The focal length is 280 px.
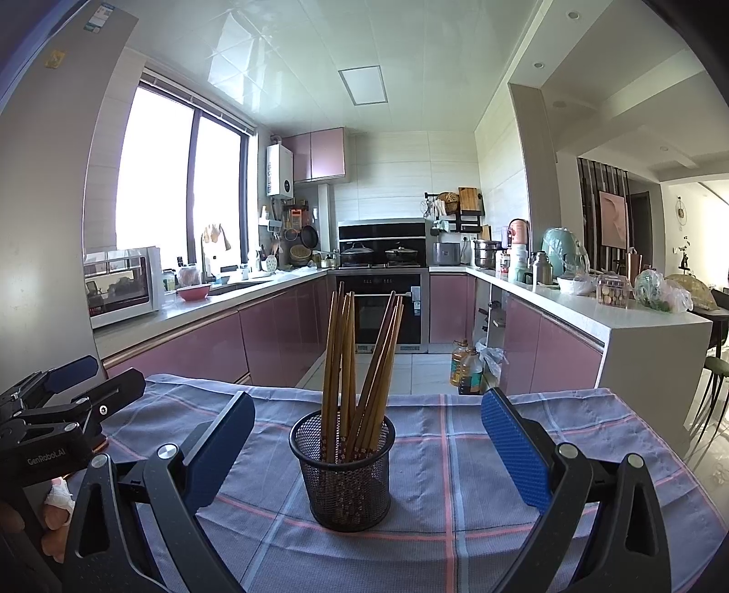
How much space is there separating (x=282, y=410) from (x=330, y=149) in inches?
109.19

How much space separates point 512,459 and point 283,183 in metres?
2.813

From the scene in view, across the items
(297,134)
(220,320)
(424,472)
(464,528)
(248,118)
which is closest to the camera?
(464,528)

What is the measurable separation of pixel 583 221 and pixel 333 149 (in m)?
3.006

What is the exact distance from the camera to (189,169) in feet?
4.823

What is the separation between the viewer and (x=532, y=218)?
58.93 inches

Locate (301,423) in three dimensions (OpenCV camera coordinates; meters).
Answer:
(-0.058, 0.098, 0.234)

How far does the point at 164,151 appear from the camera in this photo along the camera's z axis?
1.199 meters

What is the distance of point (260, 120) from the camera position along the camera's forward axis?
2.007m

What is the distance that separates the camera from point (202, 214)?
1721 mm

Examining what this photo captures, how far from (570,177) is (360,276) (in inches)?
111.05

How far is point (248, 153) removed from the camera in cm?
212.6

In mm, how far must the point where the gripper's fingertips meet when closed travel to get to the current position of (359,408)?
124

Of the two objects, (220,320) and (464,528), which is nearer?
(464,528)

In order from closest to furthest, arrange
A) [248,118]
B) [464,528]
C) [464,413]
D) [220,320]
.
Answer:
[464,528], [464,413], [220,320], [248,118]

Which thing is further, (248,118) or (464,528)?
(248,118)

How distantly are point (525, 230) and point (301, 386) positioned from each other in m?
1.875

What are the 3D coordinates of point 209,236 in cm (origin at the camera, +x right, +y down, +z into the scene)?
(-94.3, -47.6, 144.6)

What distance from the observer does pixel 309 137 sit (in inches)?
97.15

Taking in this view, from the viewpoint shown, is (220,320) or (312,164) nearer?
(220,320)

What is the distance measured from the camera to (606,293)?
0.669 meters

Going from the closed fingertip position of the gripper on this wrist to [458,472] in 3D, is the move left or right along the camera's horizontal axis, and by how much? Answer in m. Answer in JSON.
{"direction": "right", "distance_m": 0.101}

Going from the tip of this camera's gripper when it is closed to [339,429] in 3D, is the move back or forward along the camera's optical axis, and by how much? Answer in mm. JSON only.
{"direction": "forward", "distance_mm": 116}

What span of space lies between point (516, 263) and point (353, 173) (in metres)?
2.119

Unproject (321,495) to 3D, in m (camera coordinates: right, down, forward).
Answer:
(-0.038, 0.151, 0.197)

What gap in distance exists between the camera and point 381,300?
247.5cm

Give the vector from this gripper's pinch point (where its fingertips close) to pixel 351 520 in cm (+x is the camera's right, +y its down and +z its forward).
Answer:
(-1.4, 14.7, 7.1)
